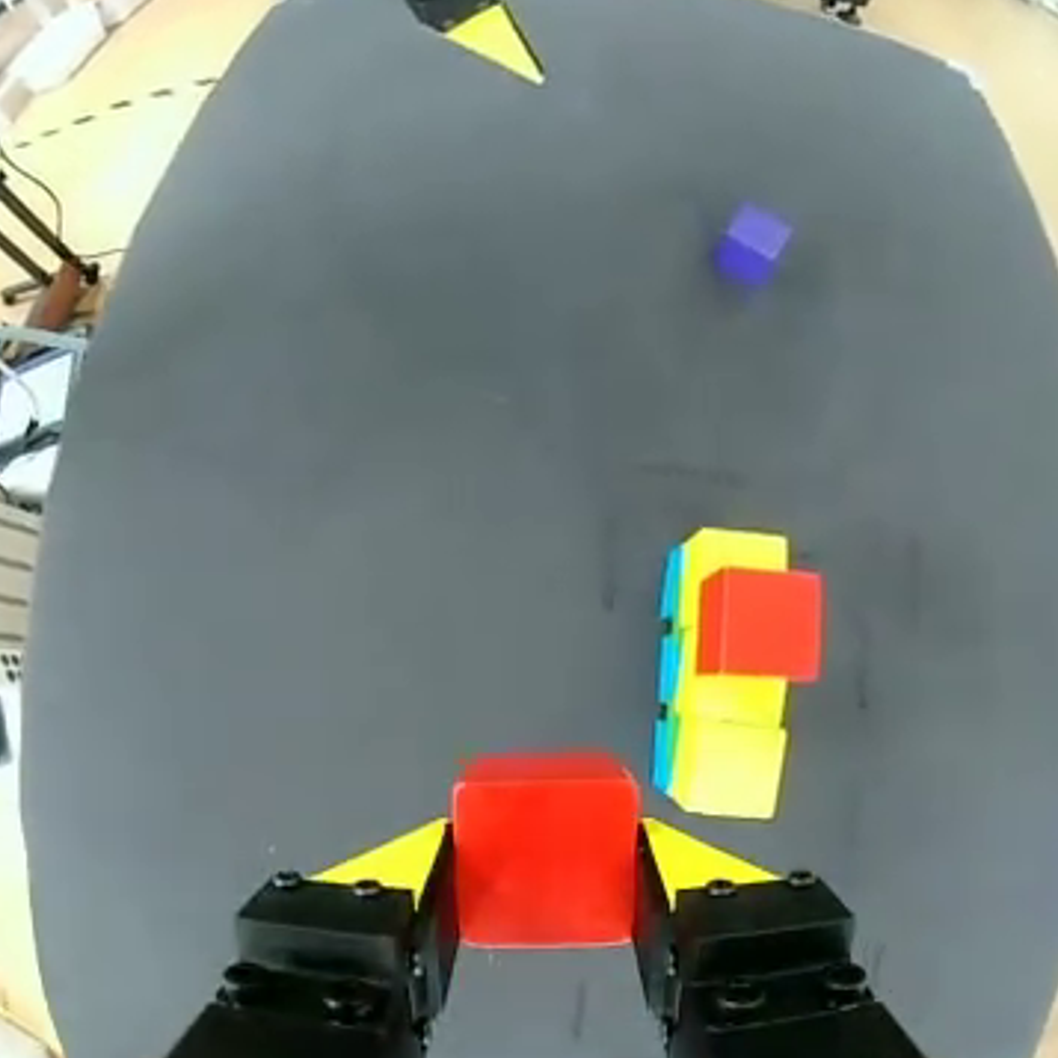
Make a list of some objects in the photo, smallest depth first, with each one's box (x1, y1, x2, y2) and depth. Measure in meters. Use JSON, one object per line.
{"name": "yellow cube", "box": [667, 714, 788, 821], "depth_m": 0.191}
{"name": "yellow cube", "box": [670, 631, 788, 729], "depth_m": 0.193}
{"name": "yellow cube", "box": [676, 528, 791, 631], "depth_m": 0.198}
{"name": "purple cube", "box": [714, 204, 791, 287], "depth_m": 0.283}

